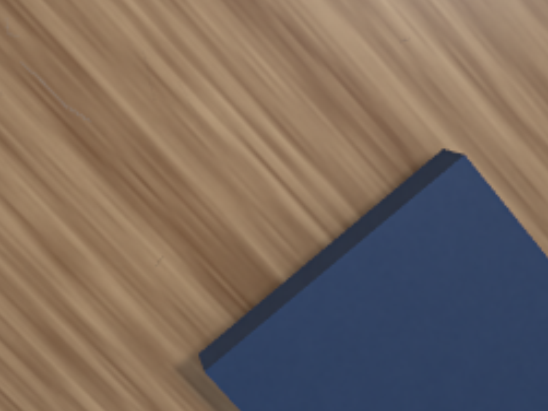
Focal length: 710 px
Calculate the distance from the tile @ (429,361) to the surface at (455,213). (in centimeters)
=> 3.1
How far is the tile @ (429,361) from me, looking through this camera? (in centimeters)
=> 15.7
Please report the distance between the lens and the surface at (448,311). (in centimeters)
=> 15.6
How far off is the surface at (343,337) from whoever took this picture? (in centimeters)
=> 15.2
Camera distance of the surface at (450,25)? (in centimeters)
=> 15.3
